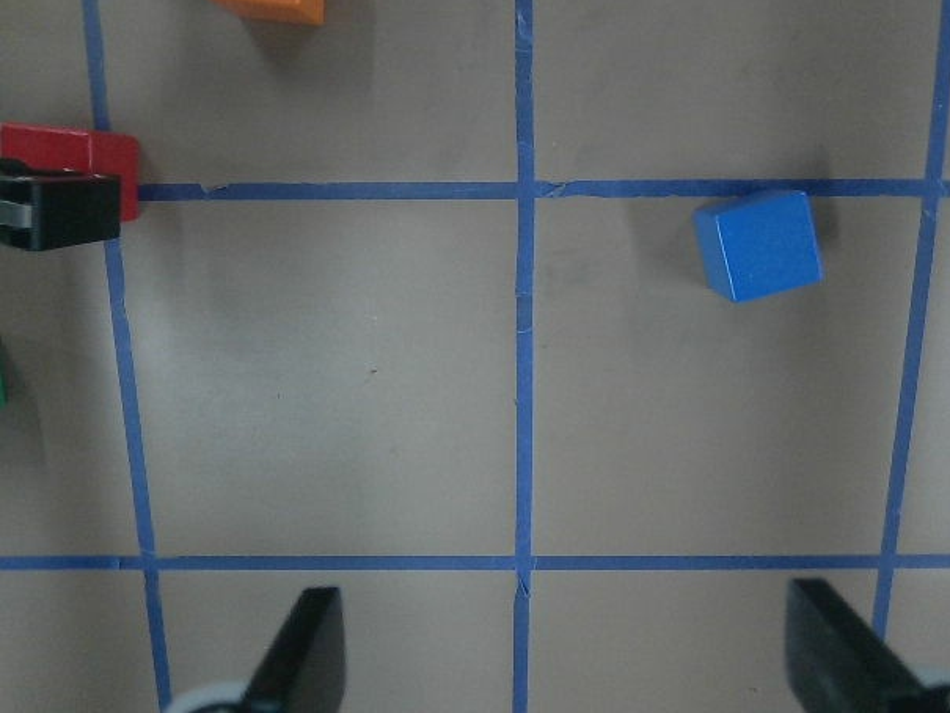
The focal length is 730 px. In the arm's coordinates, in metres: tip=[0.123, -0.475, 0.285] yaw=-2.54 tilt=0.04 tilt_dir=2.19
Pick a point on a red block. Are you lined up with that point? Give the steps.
Red block: at (85, 151)
Going straight down, the gripper lands at: (528, 362)
Error right in the picture ≈ -0.229 m
Error up in the picture ≈ 0.127 m
Picture right, in the arm's axes = (cos(yaw), sin(yaw)) = (cos(-2.54), sin(-2.54)) = (-0.824, -0.566)
Picture up, in the arm's axes = (-sin(yaw), cos(yaw)) = (0.566, -0.824)
Move = error right × picture right + error up × picture up = -0.229 × (-0.824, -0.566) + 0.127 × (0.566, -0.824) = (0.261, 0.025) m
Goal = tip + move = (0.123, -0.475) + (0.261, 0.025) = (0.384, -0.450) m
Distance to move = √(0.261² + 0.025²) = 0.262 m
Lined up (within 0.02 m)? 0.262 ≥ 0.02, so no
